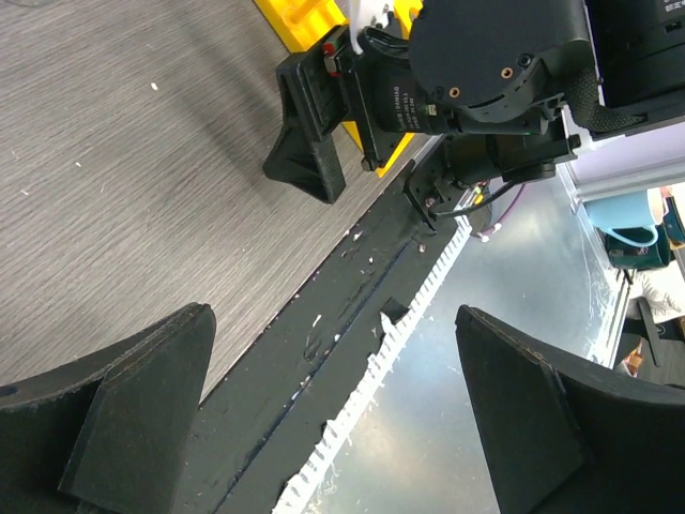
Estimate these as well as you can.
Want to know: the black strip at (x=253, y=436) or the yellow rack at (x=301, y=21), nearer the gripper tips?

The black strip

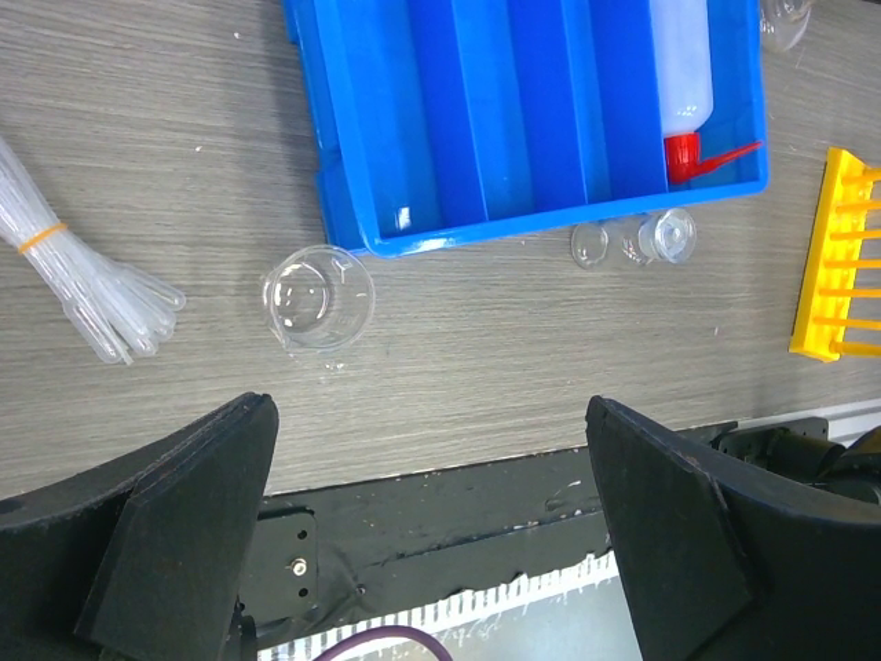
Want to know: the white squeeze bottle at (x=680, y=24) or the blue divided bin at (x=423, y=90), nearer the gripper tips?

The blue divided bin

